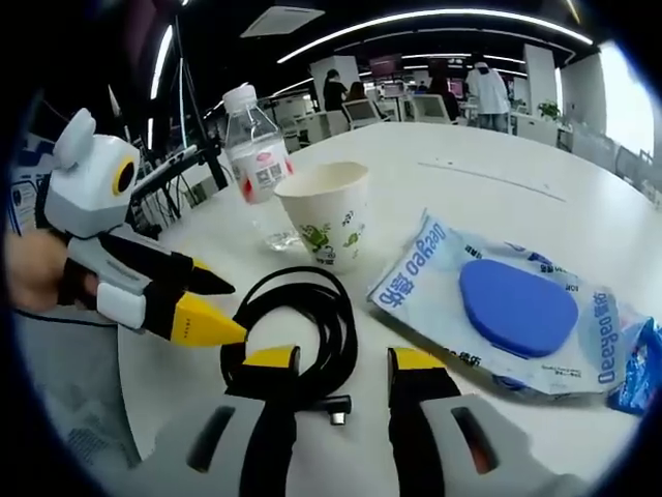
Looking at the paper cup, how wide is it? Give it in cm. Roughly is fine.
Approximately 6 centimeters
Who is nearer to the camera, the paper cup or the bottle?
The paper cup
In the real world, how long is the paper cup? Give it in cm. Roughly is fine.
Approximately 9 centimeters
